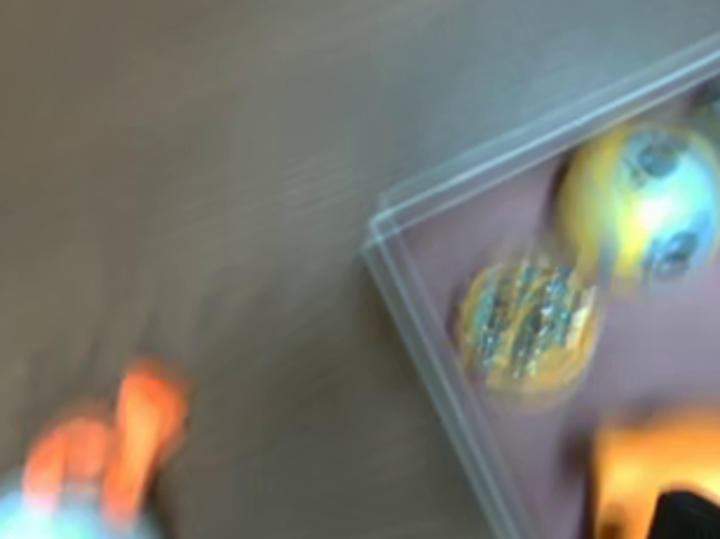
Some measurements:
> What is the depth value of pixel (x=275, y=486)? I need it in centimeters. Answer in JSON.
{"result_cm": 34.1}
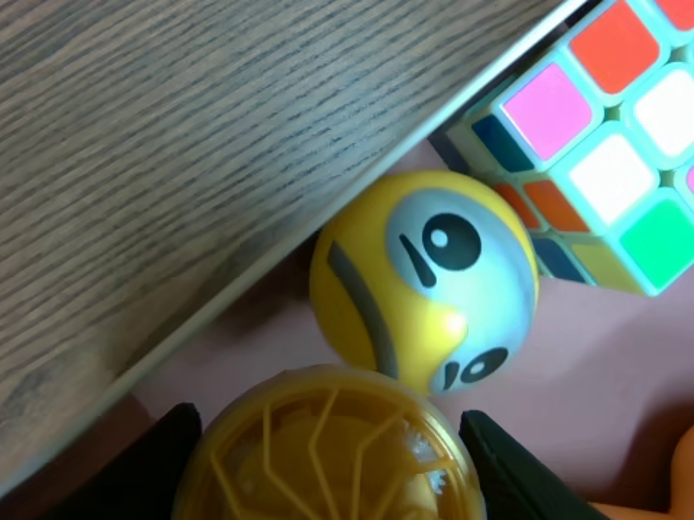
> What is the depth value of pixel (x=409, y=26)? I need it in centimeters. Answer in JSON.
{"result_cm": 15.1}
